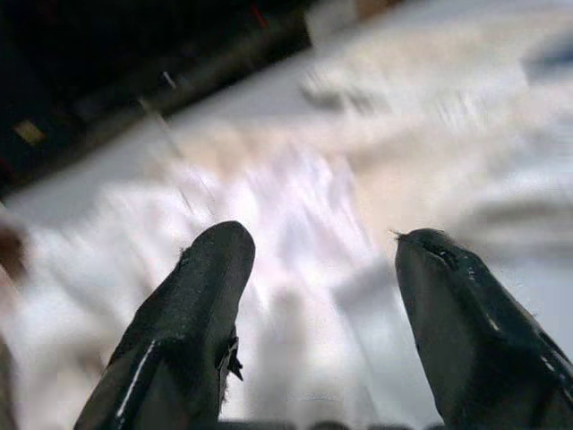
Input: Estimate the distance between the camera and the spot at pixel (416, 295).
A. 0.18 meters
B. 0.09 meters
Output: B. 0.09 meters
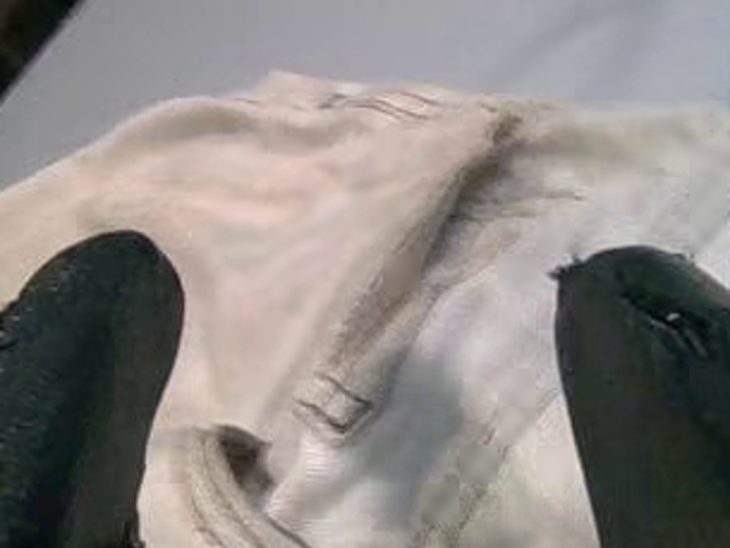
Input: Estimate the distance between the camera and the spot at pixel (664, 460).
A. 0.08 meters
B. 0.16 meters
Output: A. 0.08 meters
